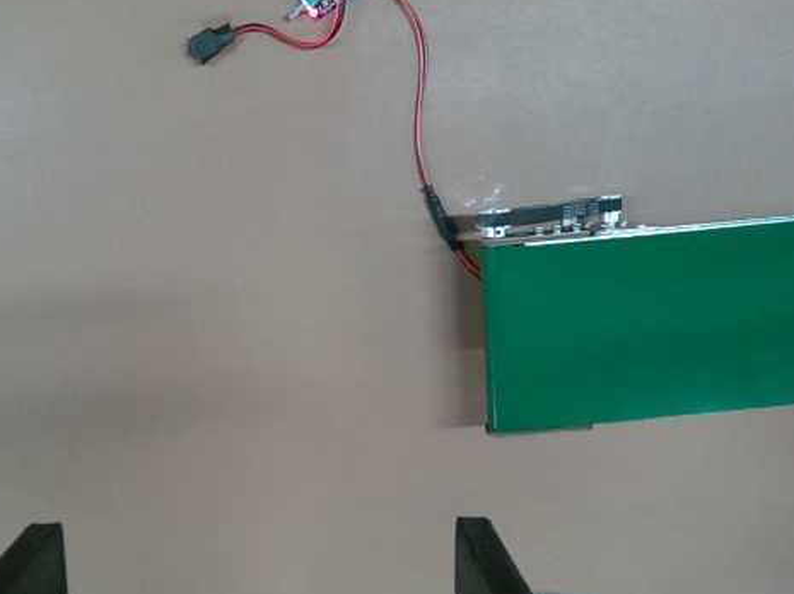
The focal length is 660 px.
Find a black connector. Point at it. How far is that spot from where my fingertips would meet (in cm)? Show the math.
Where the fingertips would meet: at (264, 535), depth ≈ 16.4 cm
Black connector: at (207, 43), depth ≈ 52.1 cm
Ahead = object depth − fingertip depth = 52.1 − 16.4 = 35.7 cm
Right of the fingertips ≈ -6.7 cm
Down from the fingertips ≈ -25.3 cm
Straight-line distance = √(ahead² + right² + down²) = √(35.7² + (-6.7)² + (-25.3)²) = 44.3 cm
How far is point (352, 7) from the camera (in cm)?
52.7
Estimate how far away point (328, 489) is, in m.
0.605
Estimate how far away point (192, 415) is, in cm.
59.1
